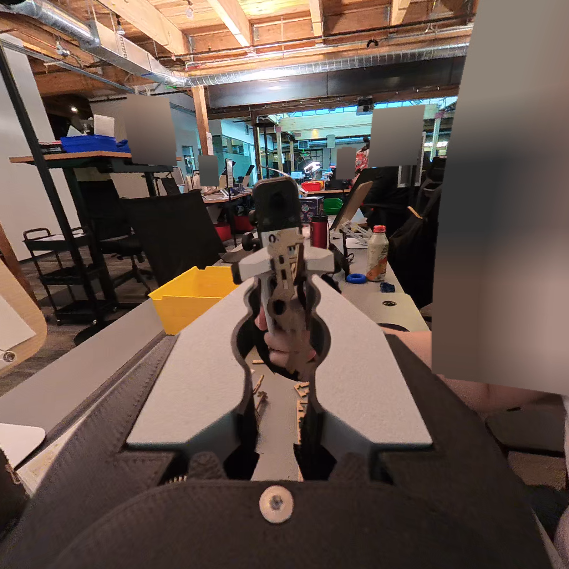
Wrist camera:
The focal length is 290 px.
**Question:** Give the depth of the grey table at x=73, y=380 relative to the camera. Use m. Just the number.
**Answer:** 0.51

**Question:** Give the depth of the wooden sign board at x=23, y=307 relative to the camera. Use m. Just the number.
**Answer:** 0.38

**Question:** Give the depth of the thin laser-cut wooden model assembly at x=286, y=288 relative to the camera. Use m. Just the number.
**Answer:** 0.15

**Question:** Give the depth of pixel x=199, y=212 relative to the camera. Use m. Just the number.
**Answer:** 1.38

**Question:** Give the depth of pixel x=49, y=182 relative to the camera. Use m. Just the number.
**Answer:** 1.67

